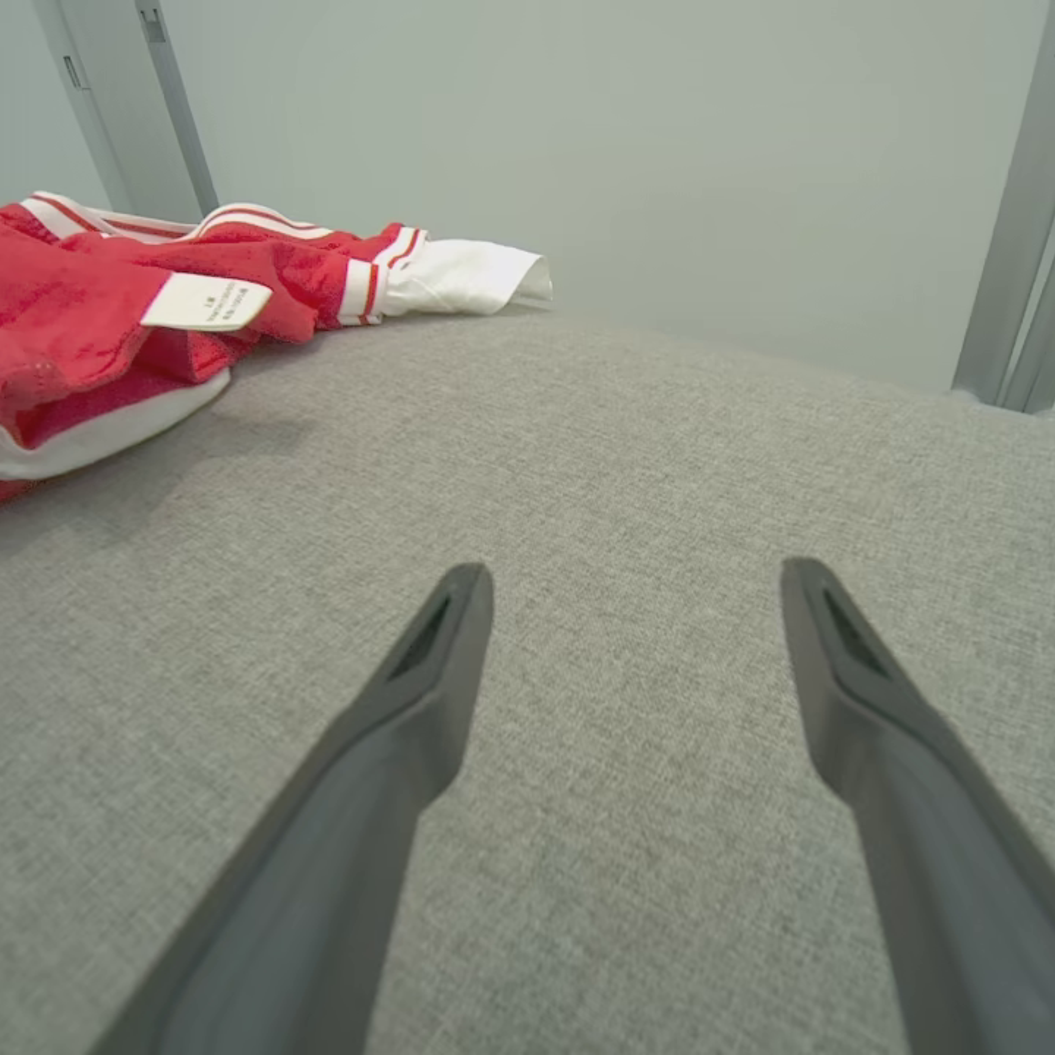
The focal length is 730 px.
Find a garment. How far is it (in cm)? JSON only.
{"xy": [40, 327], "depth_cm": 21.3}
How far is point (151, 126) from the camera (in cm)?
93.1
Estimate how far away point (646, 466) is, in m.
0.24
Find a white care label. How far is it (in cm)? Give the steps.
Pixel: (202, 302)
Opposite edges: (153, 298), (260, 309)
Apparent size = sqrt((260 - 153)^2 + (309 - 298)^2) = 108 px
Real size: about 3.5 cm
Distance = focal length * real size / apparent size = 730 * 3.5 / 108 = 23.7 cm
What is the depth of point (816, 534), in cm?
20.6
